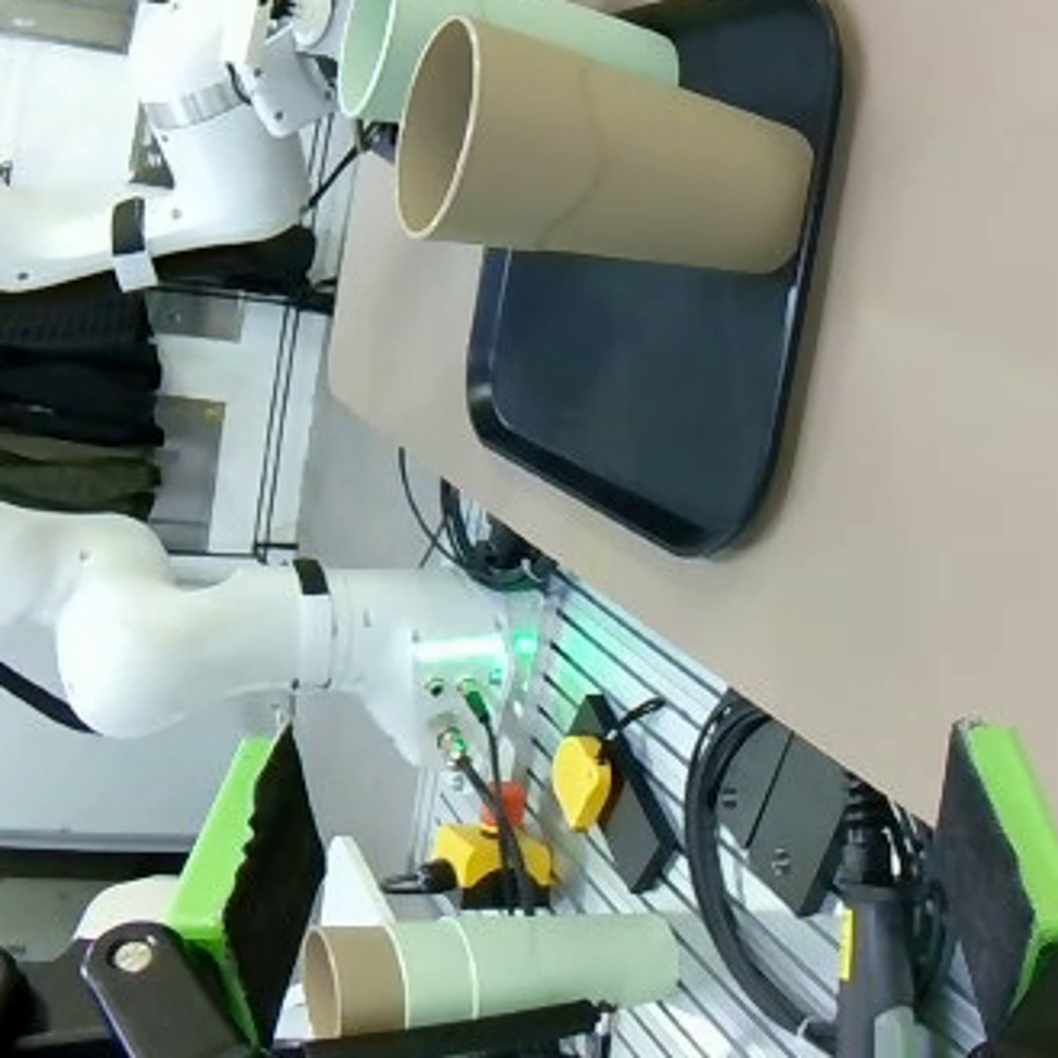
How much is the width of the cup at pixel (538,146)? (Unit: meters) 0.072
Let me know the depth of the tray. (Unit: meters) 0.597
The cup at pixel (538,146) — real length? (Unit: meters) 0.167
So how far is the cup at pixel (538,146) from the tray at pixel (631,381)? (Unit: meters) 0.213
